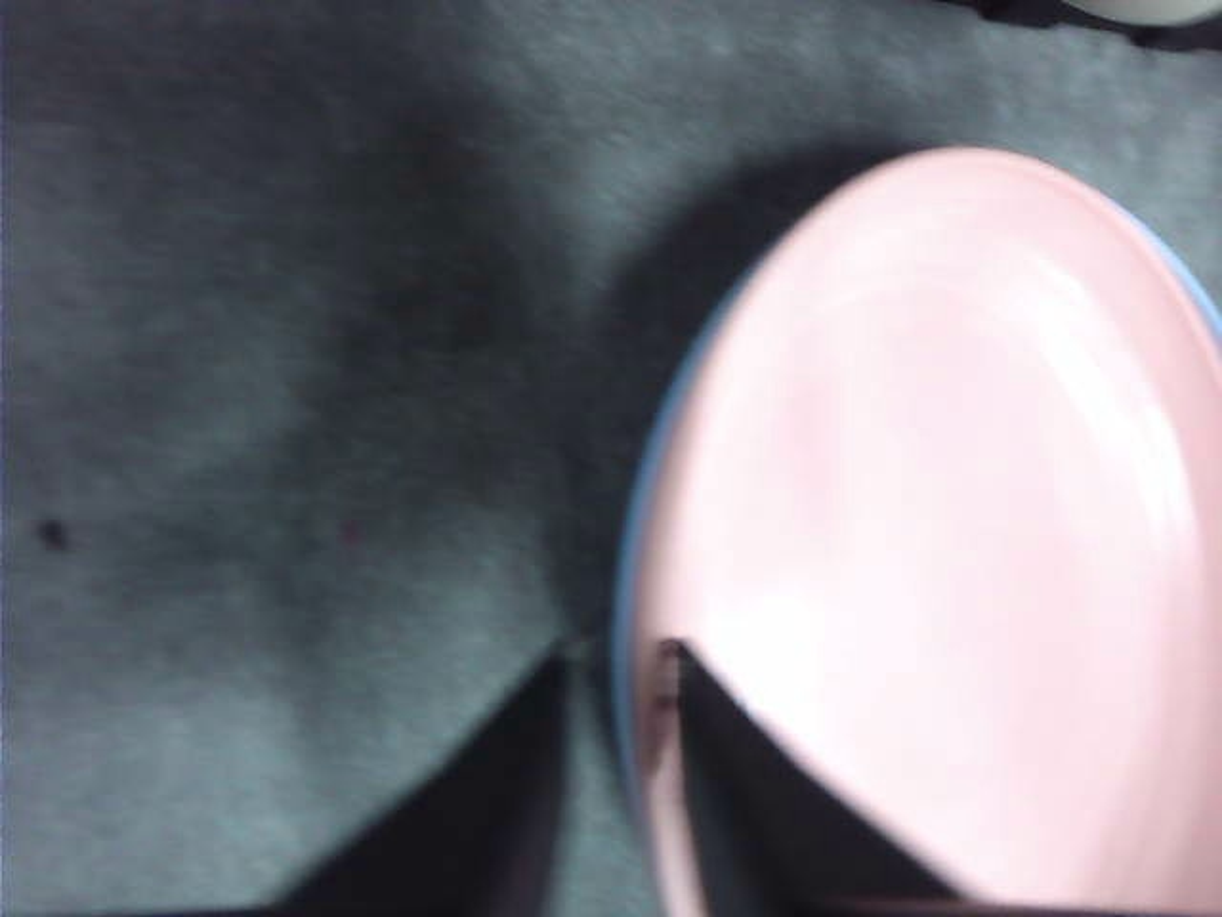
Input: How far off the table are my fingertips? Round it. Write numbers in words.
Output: five centimetres
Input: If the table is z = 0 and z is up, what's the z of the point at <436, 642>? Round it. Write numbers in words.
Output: zero centimetres
